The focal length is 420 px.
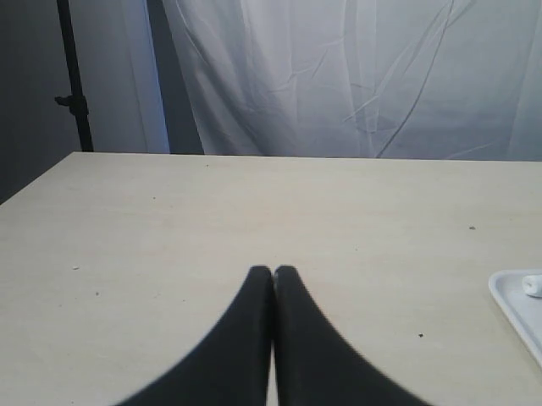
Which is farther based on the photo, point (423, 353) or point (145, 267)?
point (145, 267)

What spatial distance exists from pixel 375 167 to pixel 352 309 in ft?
1.07

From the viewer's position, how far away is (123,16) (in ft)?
2.76

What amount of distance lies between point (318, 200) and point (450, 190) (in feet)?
0.62

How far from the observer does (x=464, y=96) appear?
2.479 ft

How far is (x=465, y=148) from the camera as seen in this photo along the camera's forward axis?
2.630ft

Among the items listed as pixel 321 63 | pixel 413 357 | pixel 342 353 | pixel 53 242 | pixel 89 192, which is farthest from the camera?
pixel 321 63

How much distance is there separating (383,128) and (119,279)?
0.57m

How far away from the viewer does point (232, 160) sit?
70.1 centimetres

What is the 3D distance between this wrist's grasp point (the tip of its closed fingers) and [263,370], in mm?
51

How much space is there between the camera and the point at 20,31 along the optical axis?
80.8cm

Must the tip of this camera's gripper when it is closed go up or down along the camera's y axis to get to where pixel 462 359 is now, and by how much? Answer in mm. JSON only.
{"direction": "down", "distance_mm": 107}

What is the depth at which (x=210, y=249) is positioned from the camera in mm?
473

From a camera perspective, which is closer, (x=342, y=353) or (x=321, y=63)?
(x=342, y=353)

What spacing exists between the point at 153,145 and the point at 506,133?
2.482 ft

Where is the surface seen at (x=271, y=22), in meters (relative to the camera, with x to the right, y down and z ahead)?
(0.003, -0.293, 0.756)

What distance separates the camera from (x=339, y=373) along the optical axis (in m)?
0.07

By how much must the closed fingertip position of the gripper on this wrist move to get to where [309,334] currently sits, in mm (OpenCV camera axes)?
(6, -3, -39)

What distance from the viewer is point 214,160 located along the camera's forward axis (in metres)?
0.70

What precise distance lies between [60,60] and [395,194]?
678 millimetres

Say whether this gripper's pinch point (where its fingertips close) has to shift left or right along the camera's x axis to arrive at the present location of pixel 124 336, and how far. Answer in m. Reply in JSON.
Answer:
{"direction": "left", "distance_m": 0.127}

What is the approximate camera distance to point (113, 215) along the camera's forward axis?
21.49 inches

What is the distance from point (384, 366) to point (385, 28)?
58.1 centimetres

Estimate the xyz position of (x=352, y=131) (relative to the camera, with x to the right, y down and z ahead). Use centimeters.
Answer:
(16.4, -10.4, 82.3)

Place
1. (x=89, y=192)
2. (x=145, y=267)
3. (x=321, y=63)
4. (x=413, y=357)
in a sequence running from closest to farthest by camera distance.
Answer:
(x=413, y=357), (x=145, y=267), (x=89, y=192), (x=321, y=63)

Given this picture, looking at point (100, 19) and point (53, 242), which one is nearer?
point (53, 242)

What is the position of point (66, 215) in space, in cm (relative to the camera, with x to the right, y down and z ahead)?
(-26.6, 4.1, 55.1)
